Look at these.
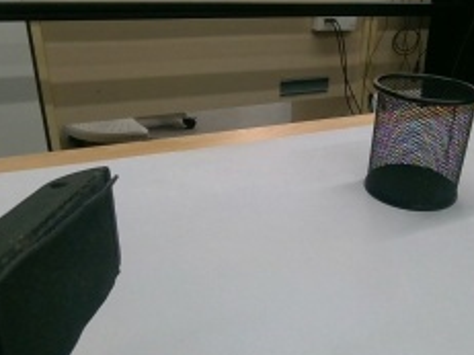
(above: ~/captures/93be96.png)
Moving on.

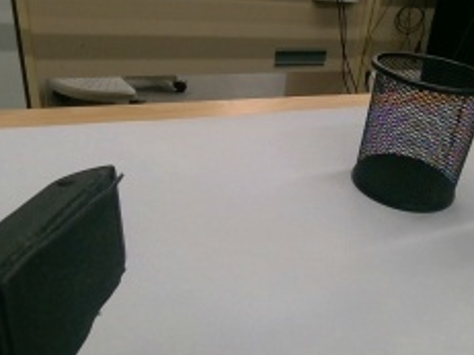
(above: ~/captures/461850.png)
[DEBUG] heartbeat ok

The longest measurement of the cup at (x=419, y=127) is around 4.9 in.
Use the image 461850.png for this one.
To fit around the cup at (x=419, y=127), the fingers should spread 3.0 in.
